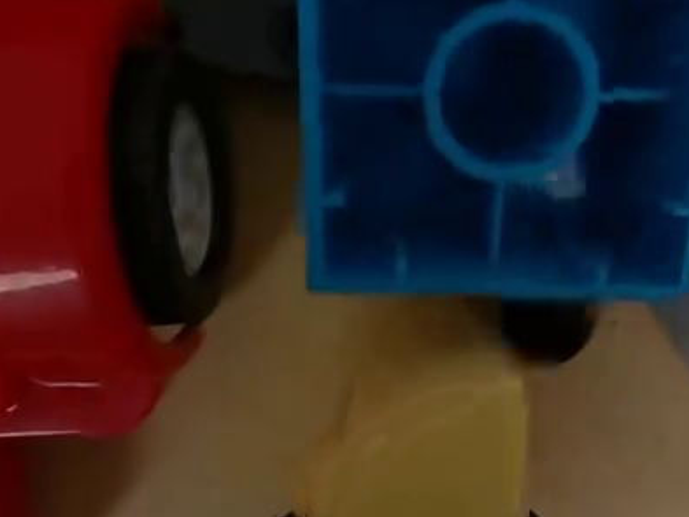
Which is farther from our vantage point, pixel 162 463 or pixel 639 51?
pixel 162 463

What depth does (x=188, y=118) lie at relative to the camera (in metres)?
0.068

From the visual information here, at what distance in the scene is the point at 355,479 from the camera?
0.065 m

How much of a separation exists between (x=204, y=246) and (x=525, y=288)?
3.3cm

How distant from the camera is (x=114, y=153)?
0.198 ft

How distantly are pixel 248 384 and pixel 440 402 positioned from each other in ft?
0.117

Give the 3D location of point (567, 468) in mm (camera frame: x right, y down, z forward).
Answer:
(32, 30, 94)

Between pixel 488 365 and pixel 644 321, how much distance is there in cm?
3.1

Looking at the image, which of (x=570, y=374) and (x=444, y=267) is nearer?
(x=444, y=267)

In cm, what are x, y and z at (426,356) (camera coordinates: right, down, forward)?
(0.9, 1.1, 7.6)

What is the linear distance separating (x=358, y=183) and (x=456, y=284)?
0.016 m

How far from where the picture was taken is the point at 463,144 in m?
0.063

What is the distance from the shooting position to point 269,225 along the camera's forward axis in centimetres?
8.7

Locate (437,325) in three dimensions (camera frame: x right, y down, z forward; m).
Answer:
(0.011, 0.008, 0.082)

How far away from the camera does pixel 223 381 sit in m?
0.093

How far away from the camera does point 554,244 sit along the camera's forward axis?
0.070 m

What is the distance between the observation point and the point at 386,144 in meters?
0.071

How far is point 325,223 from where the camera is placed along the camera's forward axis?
2.51 inches

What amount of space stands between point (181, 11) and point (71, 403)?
0.041 meters

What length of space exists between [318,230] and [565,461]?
56 mm
